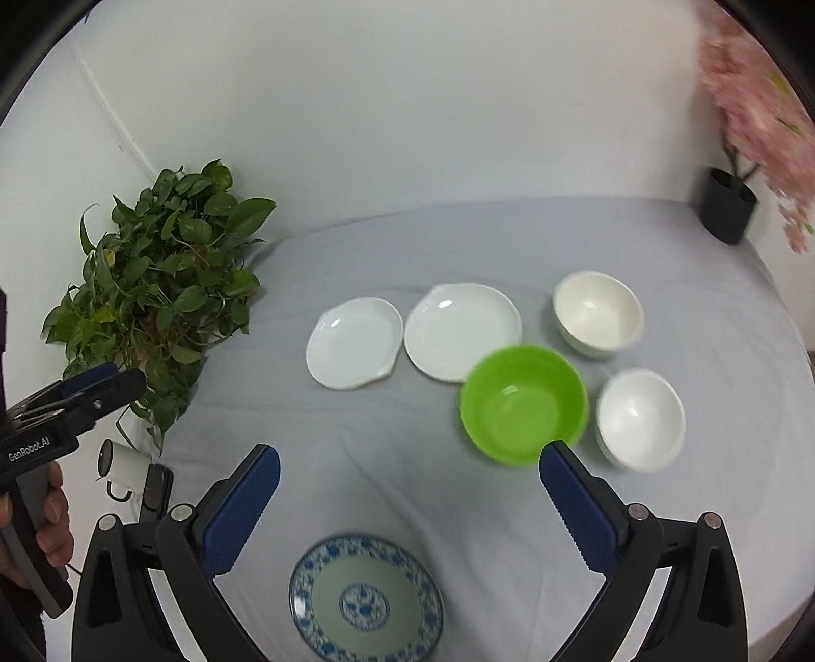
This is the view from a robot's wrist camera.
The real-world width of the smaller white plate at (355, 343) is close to 15 cm.
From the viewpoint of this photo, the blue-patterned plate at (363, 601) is 25 cm away.
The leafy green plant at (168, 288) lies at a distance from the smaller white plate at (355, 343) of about 40 cm.
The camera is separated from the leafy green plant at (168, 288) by 46 cm.
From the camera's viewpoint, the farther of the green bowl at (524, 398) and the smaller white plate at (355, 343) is the smaller white plate.
